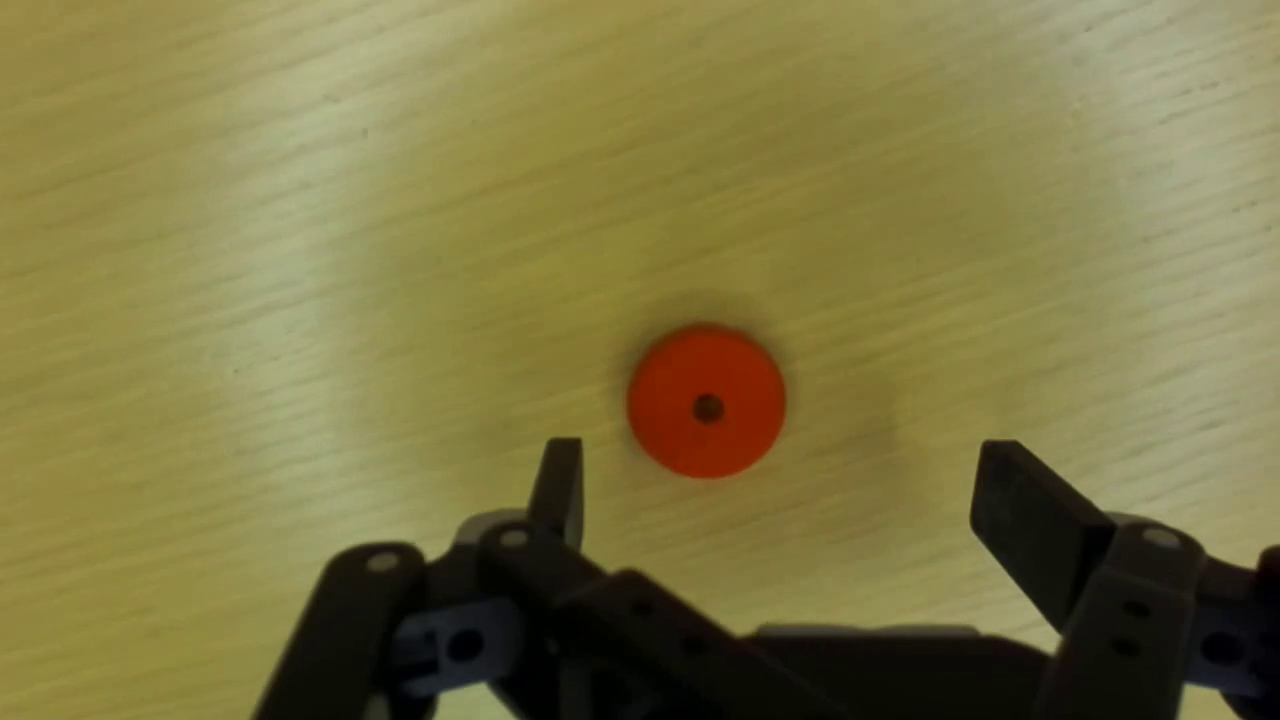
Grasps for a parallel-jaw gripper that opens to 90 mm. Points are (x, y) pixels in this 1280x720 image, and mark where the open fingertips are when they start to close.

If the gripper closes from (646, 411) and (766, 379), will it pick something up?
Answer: No

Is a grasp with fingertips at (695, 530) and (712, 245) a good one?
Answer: Yes

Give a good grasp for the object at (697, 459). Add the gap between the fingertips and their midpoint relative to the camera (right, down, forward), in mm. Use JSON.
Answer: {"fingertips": [[587, 415], [827, 375]], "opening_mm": 59, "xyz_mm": [15, 8, 178]}

